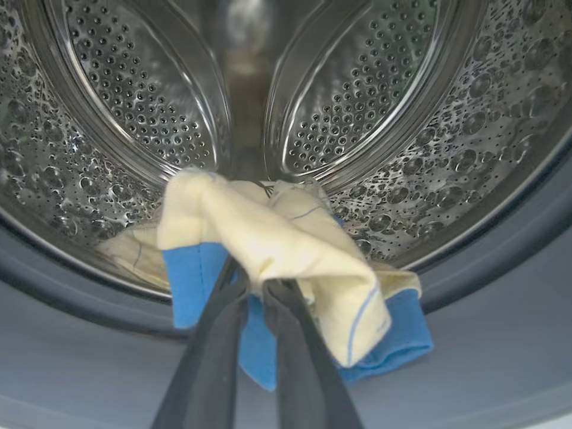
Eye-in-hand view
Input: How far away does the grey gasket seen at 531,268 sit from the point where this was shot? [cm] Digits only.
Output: 14.3
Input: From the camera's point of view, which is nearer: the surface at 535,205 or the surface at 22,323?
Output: surface at 22,323
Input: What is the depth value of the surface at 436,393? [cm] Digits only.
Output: 13.6
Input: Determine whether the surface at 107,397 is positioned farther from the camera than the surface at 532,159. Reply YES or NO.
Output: NO
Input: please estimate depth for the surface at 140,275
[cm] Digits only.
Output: 18.6
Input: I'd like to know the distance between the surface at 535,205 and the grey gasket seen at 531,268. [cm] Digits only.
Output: 3.4
